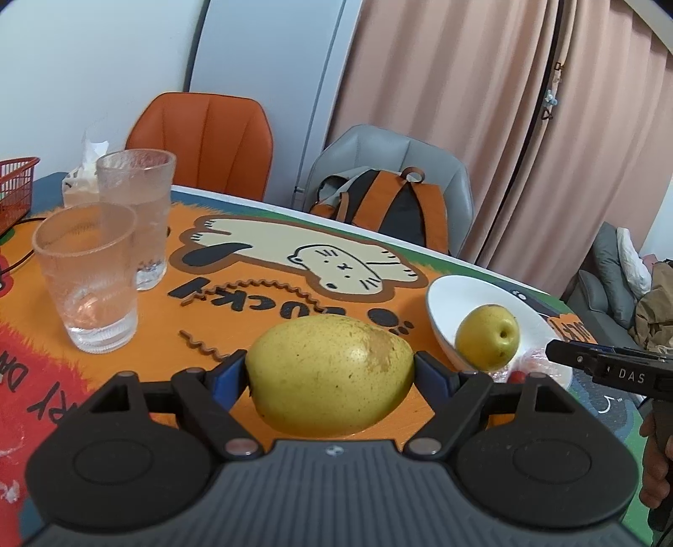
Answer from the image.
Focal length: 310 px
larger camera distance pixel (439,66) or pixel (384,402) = Pixel (439,66)
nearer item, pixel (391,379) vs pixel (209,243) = Pixel (391,379)
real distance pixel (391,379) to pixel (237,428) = 72 millimeters
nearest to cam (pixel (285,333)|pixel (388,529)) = Pixel (388,529)
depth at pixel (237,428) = 65 millimeters
